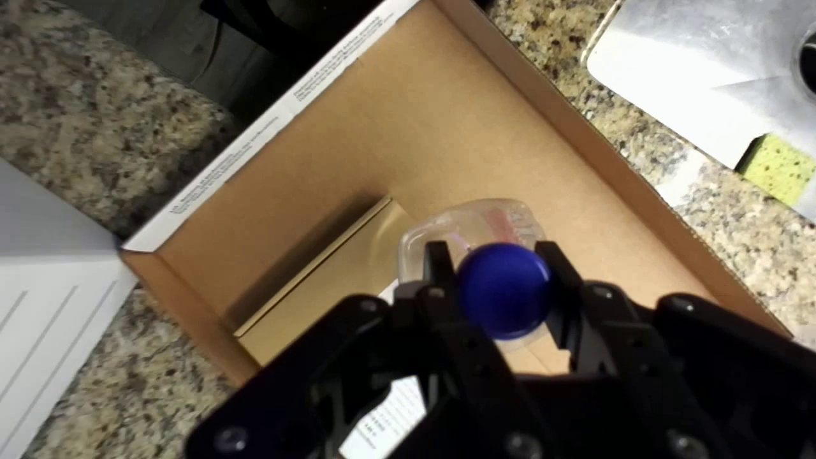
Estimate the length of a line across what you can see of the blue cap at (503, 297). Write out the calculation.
True size ~ 3.0 cm
Endpoints: (503, 243), (503, 339)
Apparent size = 339 - 243 = 96 px
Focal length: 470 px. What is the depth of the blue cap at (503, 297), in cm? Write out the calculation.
Depth = focal length * true size / apparent size = 470 * 3.0 / 96 = 14.7 cm
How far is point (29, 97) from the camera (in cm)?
38.7
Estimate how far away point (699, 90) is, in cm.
55.4
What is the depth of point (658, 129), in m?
0.39
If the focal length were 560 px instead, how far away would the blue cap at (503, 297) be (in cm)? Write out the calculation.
Depth = focal length * true size / apparent size = 560 * 3.0 / 96 = 17.5 cm
